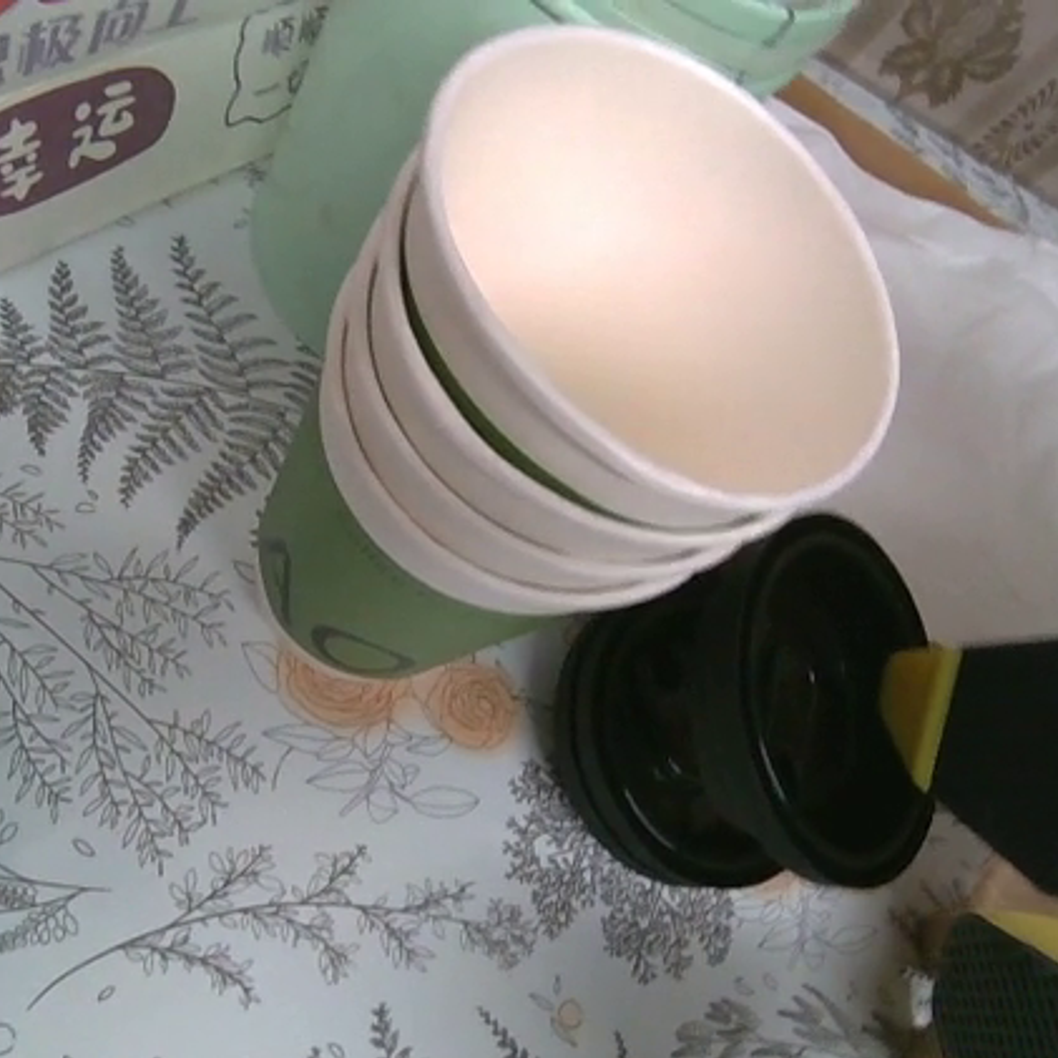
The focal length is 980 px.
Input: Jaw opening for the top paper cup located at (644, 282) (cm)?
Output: approx. 8.4cm
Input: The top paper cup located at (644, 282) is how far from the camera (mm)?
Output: approx. 190mm
